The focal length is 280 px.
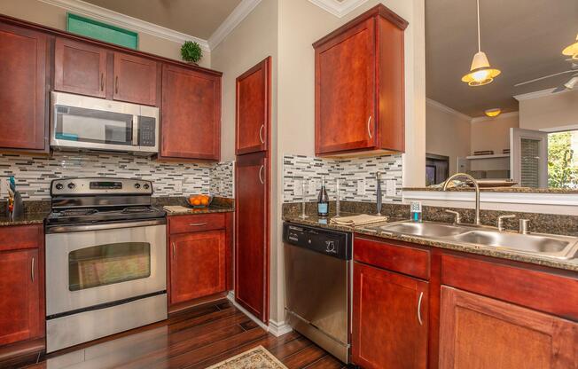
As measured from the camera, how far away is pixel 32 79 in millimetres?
2082

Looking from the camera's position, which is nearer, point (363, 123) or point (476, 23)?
point (363, 123)

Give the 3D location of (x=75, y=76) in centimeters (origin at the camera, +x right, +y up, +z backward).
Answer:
(-172, 87, -224)

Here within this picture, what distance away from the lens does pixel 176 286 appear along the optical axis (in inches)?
93.6

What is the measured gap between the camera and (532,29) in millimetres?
2807

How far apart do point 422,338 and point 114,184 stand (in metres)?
2.64

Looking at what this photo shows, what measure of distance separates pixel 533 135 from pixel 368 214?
3.63m

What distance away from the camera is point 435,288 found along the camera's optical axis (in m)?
1.26

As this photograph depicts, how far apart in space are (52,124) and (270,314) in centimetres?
223

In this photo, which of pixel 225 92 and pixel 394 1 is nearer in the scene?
pixel 394 1

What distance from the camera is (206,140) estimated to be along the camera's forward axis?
2875 mm

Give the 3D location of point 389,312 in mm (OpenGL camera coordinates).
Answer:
(519, -660, -1427)

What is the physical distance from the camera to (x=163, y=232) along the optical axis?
2.29m

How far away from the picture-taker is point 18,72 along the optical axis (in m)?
2.04

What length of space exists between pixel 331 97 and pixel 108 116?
1873 millimetres

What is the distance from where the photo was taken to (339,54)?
82.0 inches

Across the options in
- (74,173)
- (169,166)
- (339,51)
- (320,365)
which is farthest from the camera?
(169,166)

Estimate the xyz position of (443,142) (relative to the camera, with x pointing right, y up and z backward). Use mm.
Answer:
(3077, 837, -5504)

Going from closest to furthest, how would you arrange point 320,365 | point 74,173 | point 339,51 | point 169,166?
point 320,365 < point 339,51 < point 74,173 < point 169,166

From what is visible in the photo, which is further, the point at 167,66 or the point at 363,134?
the point at 167,66

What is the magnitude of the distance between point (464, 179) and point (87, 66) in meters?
3.12

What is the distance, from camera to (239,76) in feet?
8.36

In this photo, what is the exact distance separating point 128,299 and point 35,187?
1.27 m
